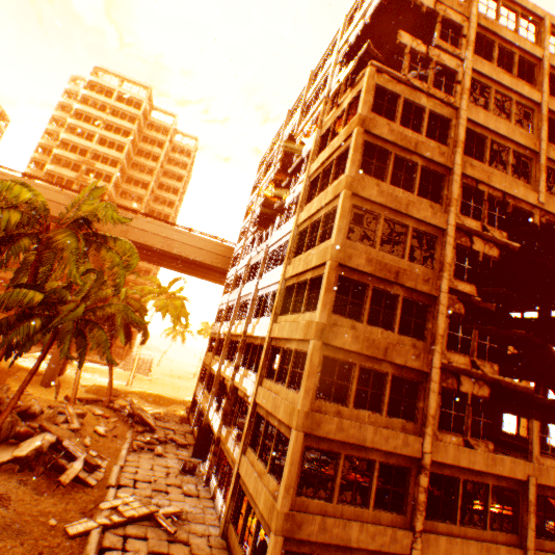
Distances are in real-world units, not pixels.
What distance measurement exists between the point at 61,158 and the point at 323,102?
49954mm

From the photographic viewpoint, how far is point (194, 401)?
109ft

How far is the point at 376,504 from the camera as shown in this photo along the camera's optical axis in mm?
14155

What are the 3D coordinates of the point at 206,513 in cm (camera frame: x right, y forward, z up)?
(-346, 1616, -1123)

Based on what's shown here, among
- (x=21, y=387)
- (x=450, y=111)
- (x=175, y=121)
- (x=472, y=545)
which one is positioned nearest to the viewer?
(x=21, y=387)

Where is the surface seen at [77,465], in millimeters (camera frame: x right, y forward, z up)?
(-9307, 15178, -8655)

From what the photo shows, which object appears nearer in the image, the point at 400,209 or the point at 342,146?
the point at 400,209

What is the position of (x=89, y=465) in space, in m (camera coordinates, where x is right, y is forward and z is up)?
(-9.31, 16.23, -9.23)

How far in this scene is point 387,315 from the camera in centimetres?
2122

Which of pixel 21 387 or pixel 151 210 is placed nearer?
pixel 21 387

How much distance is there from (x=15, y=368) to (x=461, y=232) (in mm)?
43246

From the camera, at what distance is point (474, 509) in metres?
24.8

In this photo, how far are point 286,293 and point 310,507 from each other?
8.72 meters

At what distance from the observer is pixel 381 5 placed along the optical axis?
1775 cm

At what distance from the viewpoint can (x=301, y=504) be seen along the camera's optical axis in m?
11.1

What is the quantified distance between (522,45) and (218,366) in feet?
88.8

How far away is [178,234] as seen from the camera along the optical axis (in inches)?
1502

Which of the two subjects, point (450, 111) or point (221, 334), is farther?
point (221, 334)

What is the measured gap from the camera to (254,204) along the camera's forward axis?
3358 cm

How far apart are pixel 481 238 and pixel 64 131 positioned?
61.3m

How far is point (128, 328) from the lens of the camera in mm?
31564

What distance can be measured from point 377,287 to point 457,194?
6.00m

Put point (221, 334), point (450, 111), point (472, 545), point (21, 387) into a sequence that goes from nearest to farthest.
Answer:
point (21, 387)
point (472, 545)
point (450, 111)
point (221, 334)
